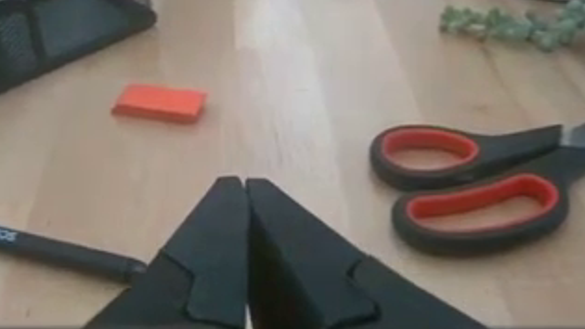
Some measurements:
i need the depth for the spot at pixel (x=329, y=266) Roughly 7.4 centimeters.
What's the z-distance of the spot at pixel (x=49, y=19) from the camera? Roughly 38.9 centimeters.
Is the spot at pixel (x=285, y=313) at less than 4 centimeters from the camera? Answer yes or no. No.
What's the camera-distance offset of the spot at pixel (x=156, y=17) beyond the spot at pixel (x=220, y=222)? Roughly 30.2 centimeters.
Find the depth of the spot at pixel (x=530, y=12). Roughly 40.0 centimeters.
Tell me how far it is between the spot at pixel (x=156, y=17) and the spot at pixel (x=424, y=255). Roughly 23.6 centimeters.
